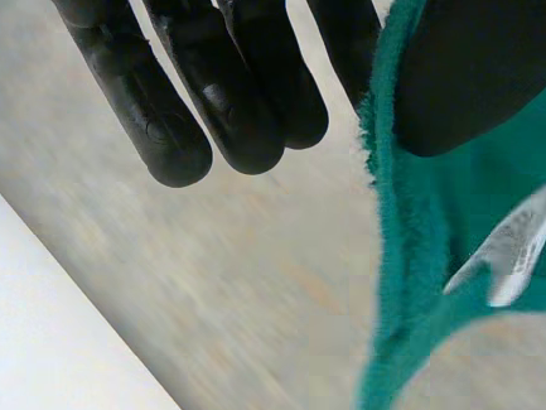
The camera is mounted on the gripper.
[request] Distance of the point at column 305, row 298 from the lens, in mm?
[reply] Depth: 610 millimetres.
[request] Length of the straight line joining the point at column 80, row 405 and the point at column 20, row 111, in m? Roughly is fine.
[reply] Roughly 0.50 metres in a straight line.
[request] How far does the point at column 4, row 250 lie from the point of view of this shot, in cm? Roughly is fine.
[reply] Maybe 73 centimetres.
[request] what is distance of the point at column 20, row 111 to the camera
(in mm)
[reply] It's 857 millimetres away.
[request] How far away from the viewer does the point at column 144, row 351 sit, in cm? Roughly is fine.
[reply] Approximately 68 centimetres.
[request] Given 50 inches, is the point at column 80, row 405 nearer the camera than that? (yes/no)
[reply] Yes
